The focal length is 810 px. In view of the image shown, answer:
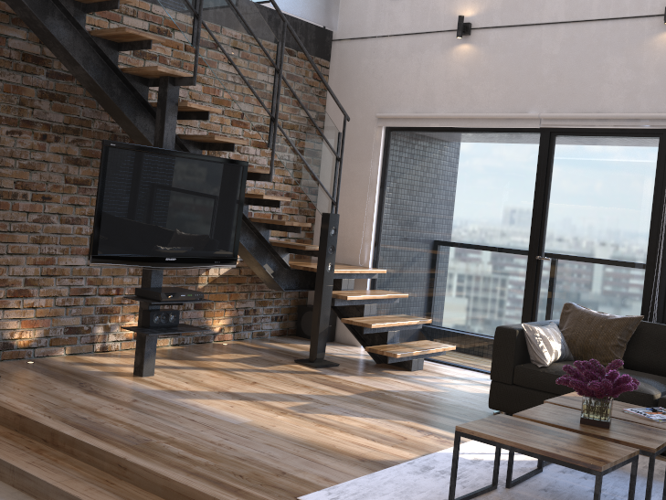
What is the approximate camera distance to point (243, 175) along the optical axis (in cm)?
573

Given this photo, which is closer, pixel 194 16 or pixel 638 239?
pixel 194 16

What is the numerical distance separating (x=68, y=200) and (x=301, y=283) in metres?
2.18

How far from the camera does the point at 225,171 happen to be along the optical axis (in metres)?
5.60

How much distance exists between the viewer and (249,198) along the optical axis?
21.0ft

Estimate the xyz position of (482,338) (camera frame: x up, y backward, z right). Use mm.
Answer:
(-742, -6775, 1256)

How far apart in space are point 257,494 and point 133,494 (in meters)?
0.58

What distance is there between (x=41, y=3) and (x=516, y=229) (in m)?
3.91

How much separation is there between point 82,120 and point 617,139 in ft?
13.0

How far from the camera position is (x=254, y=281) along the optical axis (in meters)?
7.32

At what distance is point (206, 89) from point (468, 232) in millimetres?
2493

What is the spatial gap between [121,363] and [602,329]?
334cm

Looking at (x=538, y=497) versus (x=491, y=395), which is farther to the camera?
(x=491, y=395)

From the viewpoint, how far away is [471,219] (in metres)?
6.87

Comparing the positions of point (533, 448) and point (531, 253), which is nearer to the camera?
point (533, 448)

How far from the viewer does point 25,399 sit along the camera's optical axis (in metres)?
4.61

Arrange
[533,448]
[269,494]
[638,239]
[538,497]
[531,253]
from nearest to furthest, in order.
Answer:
[533,448] < [269,494] < [538,497] < [638,239] < [531,253]

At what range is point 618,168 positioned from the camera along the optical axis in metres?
6.10

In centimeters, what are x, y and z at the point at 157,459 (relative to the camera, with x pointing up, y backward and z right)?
(-97, -378, -81)

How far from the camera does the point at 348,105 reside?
7.65 metres

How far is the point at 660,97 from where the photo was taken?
19.1 feet

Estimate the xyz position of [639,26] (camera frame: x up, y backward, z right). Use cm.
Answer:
(166, -594, 227)

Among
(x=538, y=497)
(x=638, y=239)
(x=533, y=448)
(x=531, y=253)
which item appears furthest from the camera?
(x=531, y=253)
